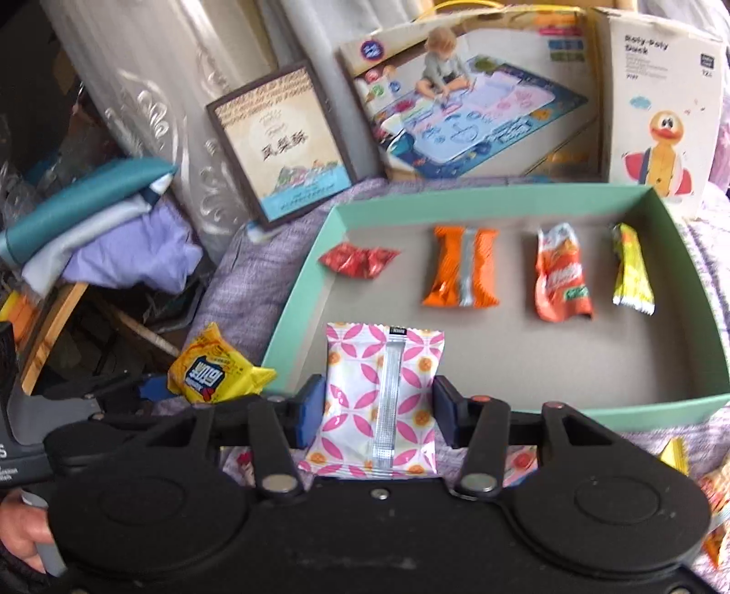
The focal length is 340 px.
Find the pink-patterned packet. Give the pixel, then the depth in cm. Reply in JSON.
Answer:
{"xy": [381, 402], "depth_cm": 13.0}

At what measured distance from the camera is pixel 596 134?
33.1 centimetres

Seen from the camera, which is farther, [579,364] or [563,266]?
[563,266]

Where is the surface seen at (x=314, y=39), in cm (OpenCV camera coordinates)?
(-8.4, -34.4, 34.5)

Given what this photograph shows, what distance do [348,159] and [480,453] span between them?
48.8cm

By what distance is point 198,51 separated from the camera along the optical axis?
0.350 meters

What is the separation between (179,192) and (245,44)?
0.261m

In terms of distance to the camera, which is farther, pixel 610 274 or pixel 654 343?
pixel 610 274

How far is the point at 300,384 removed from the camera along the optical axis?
318 mm

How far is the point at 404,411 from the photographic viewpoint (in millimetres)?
128

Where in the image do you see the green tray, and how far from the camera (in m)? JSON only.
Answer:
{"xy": [524, 194], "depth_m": 0.321}

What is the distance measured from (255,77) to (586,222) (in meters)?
0.515

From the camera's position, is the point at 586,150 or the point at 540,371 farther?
the point at 586,150

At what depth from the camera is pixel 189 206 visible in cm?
48.0

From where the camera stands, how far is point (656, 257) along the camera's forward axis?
0.854 feet

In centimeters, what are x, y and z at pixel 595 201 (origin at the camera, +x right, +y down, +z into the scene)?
(23.2, -10.6, 29.8)

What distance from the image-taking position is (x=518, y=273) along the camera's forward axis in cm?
31.6

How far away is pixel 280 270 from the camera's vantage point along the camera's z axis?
44.7 centimetres
